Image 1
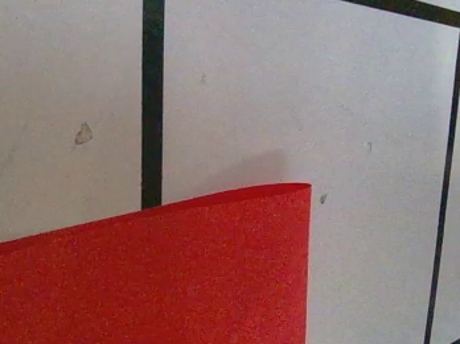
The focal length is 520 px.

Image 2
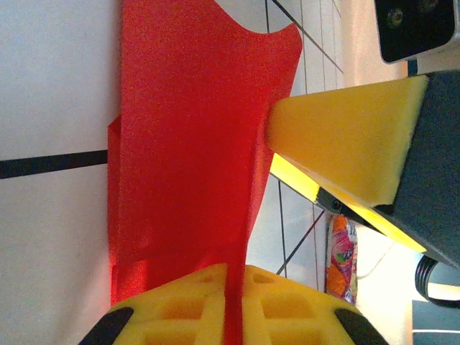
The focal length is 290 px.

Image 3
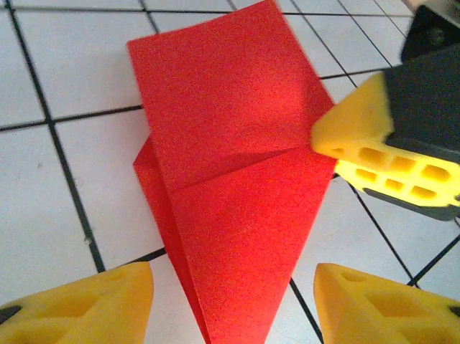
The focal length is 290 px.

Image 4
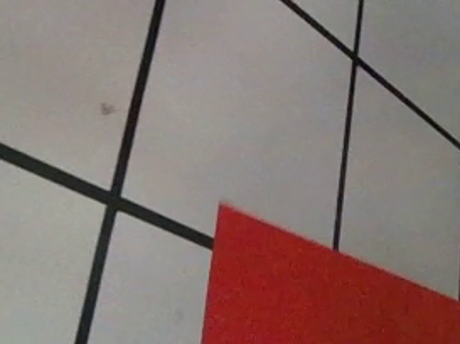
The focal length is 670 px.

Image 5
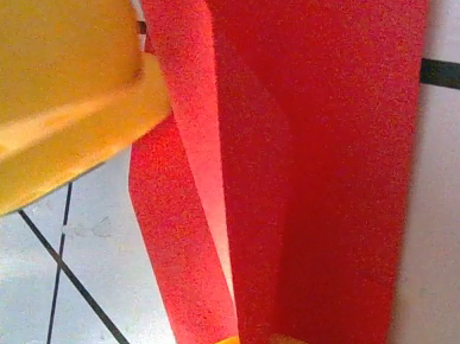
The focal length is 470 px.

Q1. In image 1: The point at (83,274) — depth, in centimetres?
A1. roughly 7.3 cm

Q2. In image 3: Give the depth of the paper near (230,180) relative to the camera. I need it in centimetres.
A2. roughly 13.4 cm

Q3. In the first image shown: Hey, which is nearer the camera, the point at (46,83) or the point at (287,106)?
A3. the point at (46,83)

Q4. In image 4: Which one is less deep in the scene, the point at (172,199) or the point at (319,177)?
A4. the point at (172,199)

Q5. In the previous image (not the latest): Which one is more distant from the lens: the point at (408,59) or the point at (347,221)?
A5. the point at (408,59)

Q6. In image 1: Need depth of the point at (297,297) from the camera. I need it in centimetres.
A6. roughly 10.4 cm

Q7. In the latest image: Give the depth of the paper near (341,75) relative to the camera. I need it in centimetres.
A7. roughly 8.7 cm

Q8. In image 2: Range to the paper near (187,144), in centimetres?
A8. roughly 11.0 cm

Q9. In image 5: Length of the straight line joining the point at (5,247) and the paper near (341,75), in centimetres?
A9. roughly 24.2 cm

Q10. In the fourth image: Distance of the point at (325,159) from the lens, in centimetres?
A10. roughly 25.3 cm

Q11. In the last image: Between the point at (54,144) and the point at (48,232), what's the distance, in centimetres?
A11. roughly 10.3 cm

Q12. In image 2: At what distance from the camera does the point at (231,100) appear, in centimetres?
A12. roughly 13.2 cm

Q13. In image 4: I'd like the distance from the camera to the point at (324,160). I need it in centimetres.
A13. roughly 25.2 cm

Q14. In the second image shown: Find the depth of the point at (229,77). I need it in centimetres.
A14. roughly 13.3 cm

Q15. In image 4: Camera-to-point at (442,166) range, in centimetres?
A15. roughly 32.1 cm

